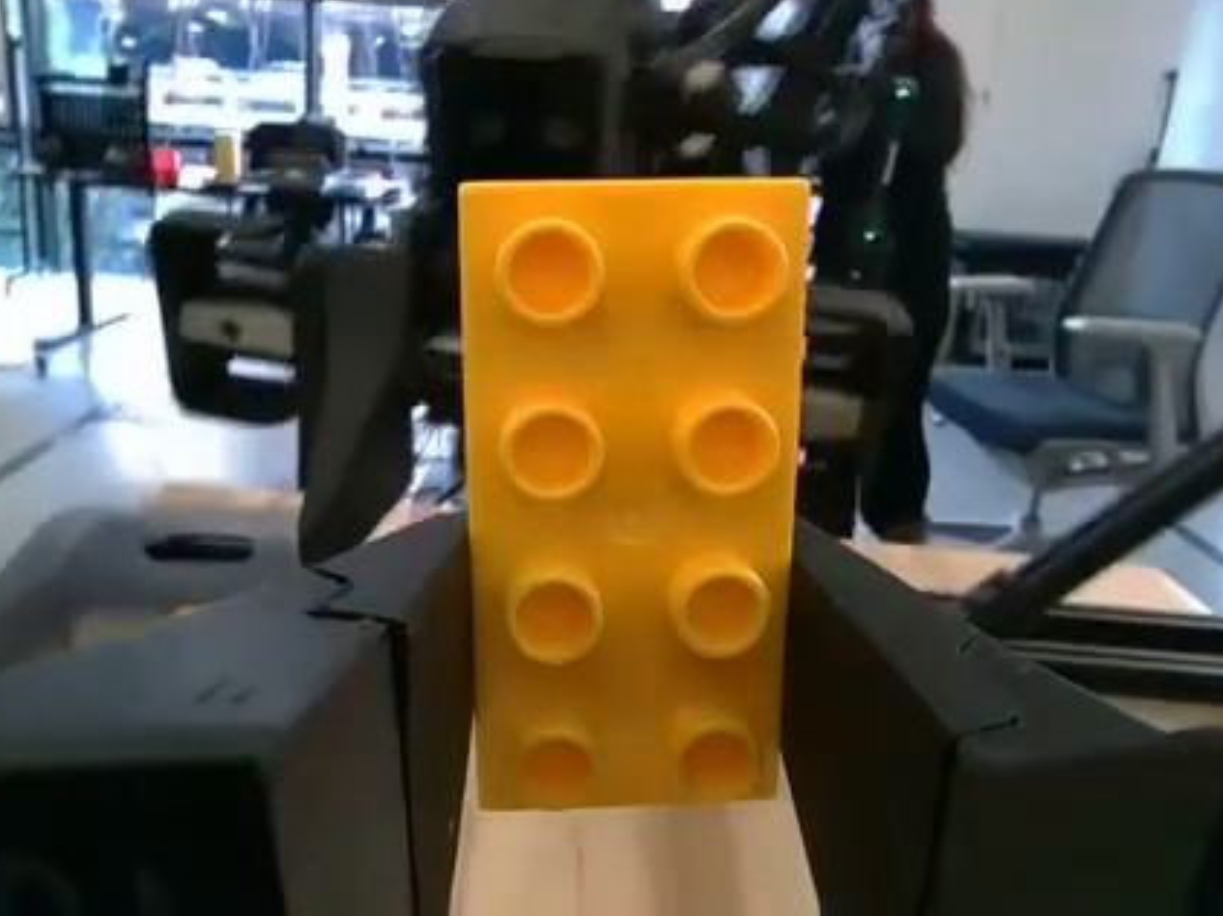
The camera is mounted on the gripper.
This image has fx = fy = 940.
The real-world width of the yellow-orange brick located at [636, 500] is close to 3.3 centimetres.
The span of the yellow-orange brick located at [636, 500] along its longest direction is 6.6 centimetres.
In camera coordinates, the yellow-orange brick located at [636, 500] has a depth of 9.6 centimetres.
